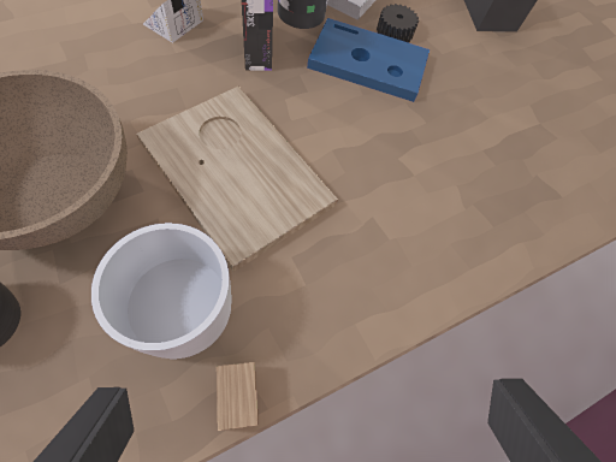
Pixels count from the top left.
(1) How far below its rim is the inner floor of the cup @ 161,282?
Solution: 0.042 meters
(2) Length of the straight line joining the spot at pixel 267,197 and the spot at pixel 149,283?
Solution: 0.097 meters
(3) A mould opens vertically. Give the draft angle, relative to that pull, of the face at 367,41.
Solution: 90 deg
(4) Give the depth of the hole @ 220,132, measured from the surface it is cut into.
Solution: 0.003 meters
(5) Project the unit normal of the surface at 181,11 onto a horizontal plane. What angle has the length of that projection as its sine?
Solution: 90 deg
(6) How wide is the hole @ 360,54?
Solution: 0.017 meters
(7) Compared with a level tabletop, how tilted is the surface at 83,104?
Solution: 75 deg
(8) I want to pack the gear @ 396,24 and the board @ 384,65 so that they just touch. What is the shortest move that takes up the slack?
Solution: 0.005 meters
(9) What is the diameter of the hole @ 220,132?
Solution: 0.032 meters
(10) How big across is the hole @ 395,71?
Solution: 0.014 meters
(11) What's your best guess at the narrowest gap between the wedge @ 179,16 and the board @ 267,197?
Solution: 0.083 meters
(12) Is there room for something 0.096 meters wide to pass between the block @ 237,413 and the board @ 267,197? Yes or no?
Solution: No
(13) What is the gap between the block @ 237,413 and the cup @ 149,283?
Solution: 0.014 meters
